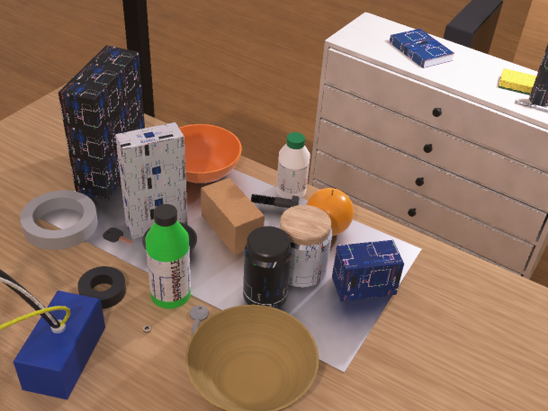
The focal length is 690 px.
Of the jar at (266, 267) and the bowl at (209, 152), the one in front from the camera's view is the jar.
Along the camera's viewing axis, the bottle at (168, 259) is 91.8 centimetres out.
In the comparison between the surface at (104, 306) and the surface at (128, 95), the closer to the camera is the surface at (104, 306).
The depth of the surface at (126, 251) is 106.4 centimetres.
